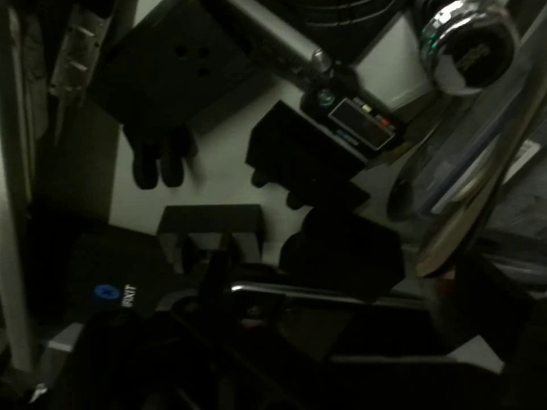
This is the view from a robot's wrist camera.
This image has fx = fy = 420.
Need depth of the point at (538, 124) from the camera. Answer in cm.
Roughly 22.7 centimeters.
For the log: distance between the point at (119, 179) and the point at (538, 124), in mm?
274 millimeters or so.
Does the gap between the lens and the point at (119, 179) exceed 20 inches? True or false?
False
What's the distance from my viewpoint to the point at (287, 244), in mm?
Close to 300 millimeters.
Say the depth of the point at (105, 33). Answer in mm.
The point at (105, 33) sits about 230 millimeters away.
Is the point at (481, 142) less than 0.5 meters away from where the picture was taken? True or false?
True
